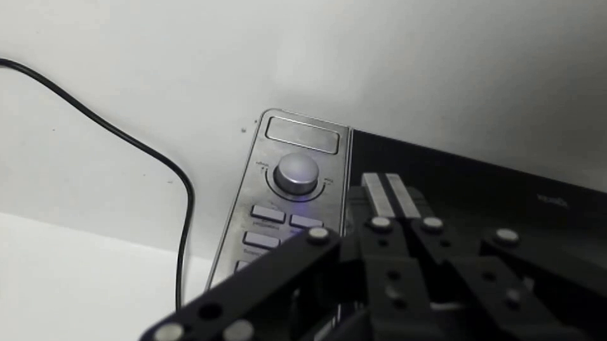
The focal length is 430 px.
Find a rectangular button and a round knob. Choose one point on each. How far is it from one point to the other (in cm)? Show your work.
Rectangular button: pixel (265, 213), depth: about 29.4 cm
Round knob: pixel (295, 170), depth: about 31.3 cm
Gap in the image plane: about 3.5 cm
Depth gap = 31.3 - 29.4 = 1.9 cm
Straight-line distance = sqrt(gap in the image plane^2 + depth gap^2) = sqrt(3.5^2 + 1.9^2) = 4.0 cm
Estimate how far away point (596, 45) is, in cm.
31.0
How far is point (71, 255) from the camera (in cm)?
56.4
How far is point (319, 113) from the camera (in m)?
0.39
